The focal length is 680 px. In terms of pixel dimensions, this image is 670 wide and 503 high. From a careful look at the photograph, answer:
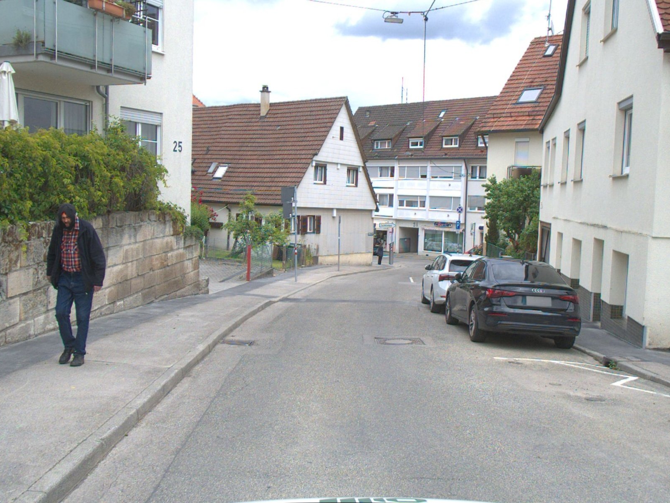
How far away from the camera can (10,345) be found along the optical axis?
8215mm

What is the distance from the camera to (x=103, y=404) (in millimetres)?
5804

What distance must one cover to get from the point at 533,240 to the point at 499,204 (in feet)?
18.5

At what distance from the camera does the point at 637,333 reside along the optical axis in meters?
11.8

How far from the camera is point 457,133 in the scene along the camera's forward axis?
6360cm

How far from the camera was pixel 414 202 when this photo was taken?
67.5 m

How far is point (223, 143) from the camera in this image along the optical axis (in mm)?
45966

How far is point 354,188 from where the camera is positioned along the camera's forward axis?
44.4m

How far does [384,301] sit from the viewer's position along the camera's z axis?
19287 mm

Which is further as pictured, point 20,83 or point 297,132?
point 297,132

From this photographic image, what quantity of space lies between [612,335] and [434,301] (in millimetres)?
5116

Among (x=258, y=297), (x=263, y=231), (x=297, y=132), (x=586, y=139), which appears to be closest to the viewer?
(x=586, y=139)

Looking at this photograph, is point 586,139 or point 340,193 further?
point 340,193

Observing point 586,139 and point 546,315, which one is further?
point 586,139

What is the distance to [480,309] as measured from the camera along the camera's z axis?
11614 millimetres

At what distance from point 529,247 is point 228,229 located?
21.5 metres

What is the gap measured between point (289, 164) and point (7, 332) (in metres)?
33.6

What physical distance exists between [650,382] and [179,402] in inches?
230

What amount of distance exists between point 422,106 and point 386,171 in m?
7.95

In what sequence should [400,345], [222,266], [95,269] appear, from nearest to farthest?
[95,269], [400,345], [222,266]

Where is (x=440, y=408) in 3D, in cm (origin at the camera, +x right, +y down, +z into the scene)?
(104, 147, 662)

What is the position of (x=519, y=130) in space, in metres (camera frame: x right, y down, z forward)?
(9.61, -5.99, 35.17)

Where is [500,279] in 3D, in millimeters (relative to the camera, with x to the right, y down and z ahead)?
(2774, 446, 11325)
